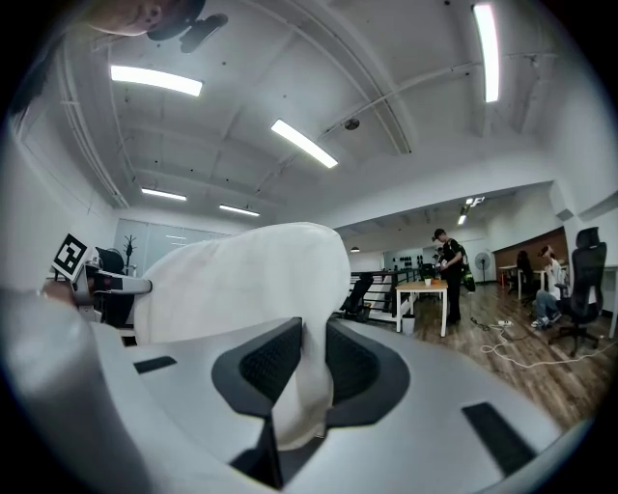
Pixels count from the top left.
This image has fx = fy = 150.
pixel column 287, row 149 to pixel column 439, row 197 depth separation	0.91 metres
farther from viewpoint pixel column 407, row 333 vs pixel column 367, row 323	pixel column 367, row 323
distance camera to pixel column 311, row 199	4.20 metres
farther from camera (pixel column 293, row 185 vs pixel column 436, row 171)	pixel column 293, row 185
